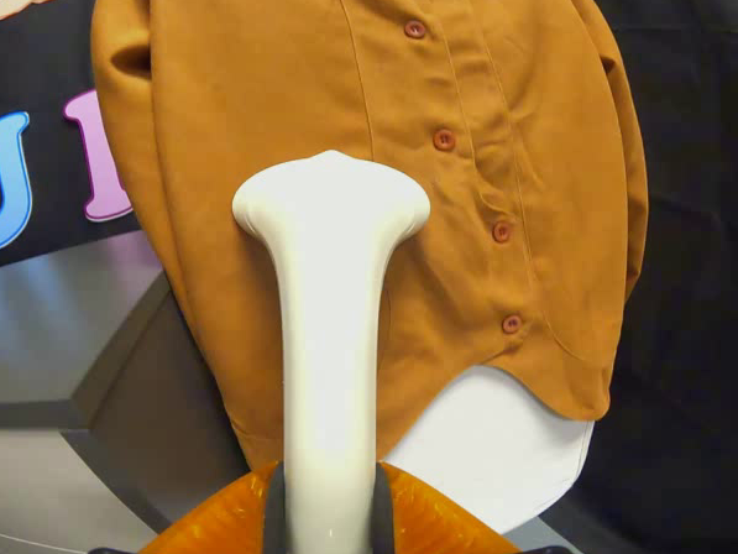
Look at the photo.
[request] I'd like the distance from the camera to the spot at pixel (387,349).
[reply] The depth is 10.6 inches.
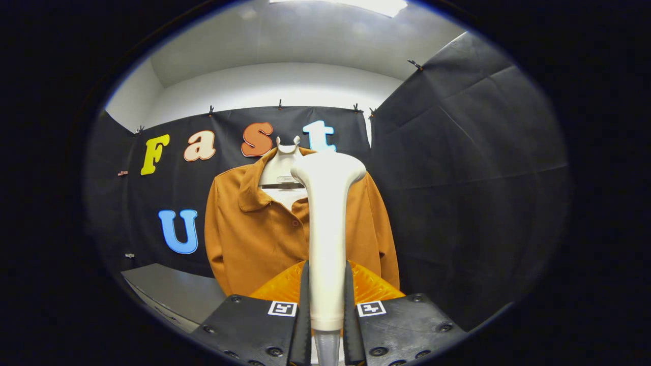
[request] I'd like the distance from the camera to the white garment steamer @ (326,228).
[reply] The depth is 5.1 inches.
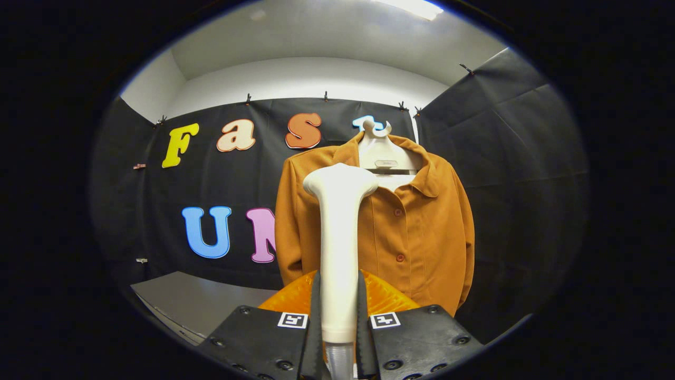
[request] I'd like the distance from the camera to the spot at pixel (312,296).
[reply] The depth is 3.5 inches.
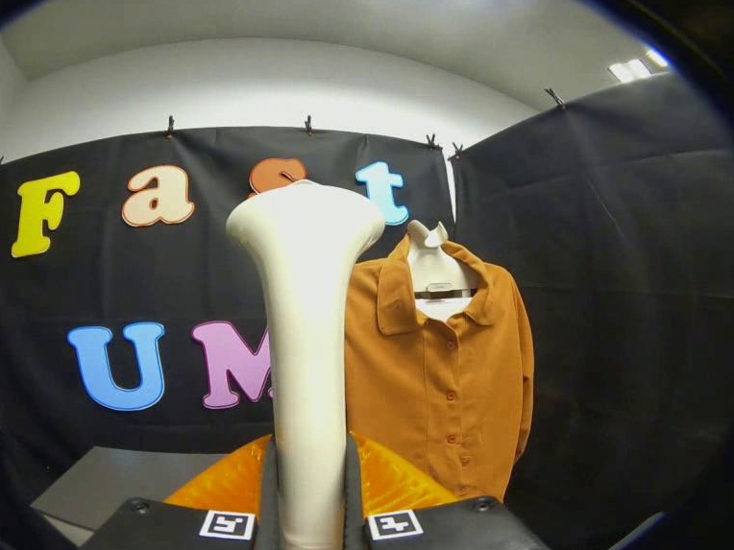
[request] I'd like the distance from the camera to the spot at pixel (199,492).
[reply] The depth is 2.6 inches.
